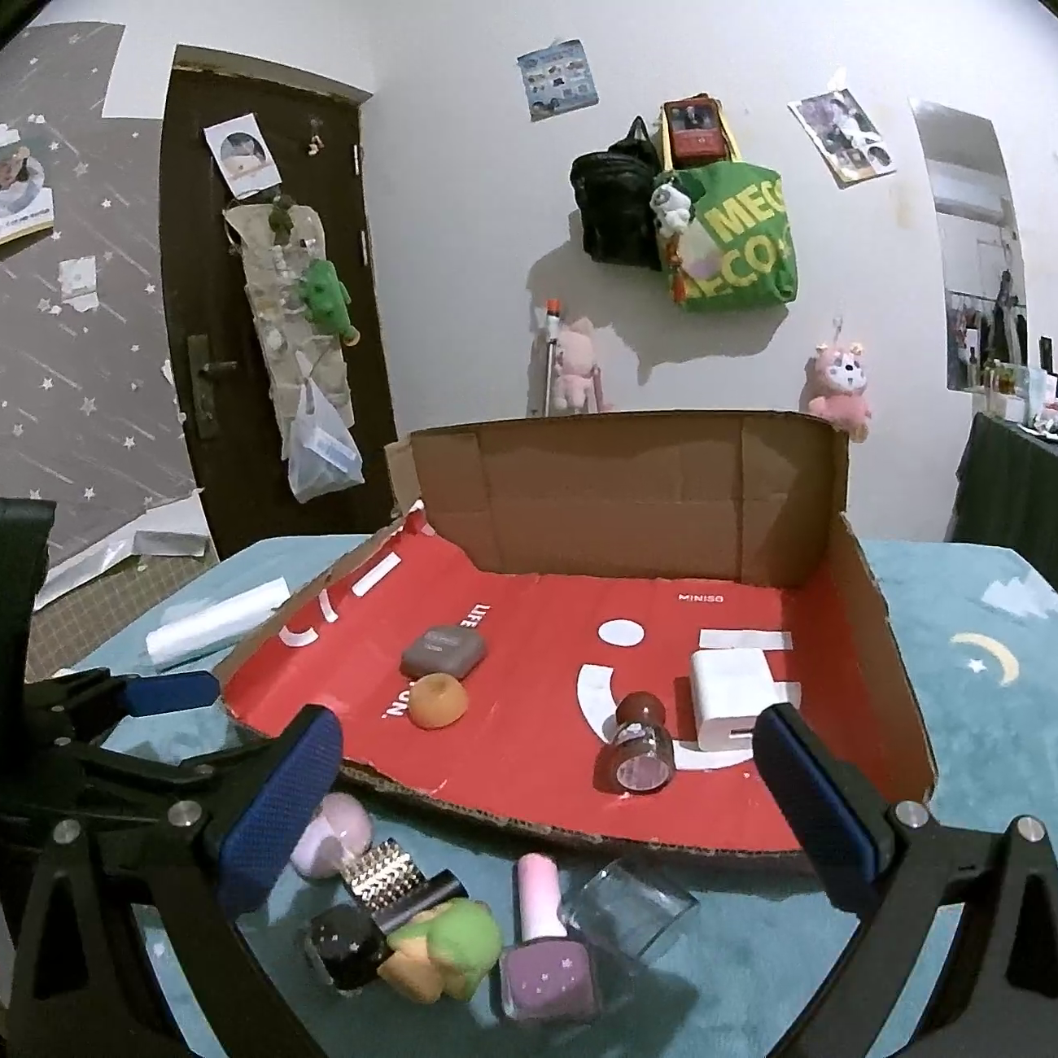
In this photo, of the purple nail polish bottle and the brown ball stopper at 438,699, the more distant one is the brown ball stopper.
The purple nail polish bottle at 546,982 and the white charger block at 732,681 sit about 17.8cm from each other.
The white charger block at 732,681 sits 25.0cm from the camera.
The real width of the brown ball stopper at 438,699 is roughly 3.5cm.
